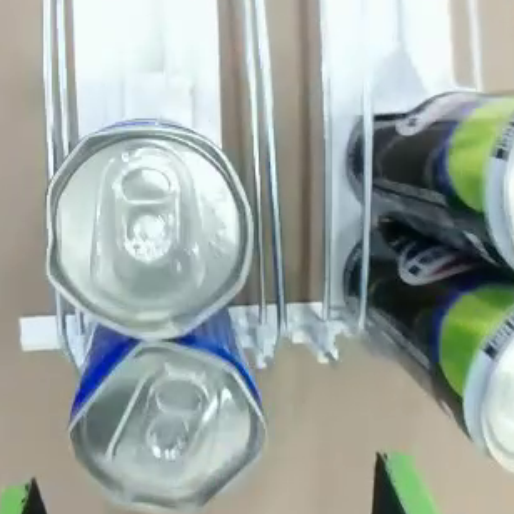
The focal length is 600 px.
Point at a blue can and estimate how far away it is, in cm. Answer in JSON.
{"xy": [169, 424], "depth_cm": 15.6}
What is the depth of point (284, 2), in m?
0.255
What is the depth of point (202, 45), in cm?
25.8
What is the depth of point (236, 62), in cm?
26.2
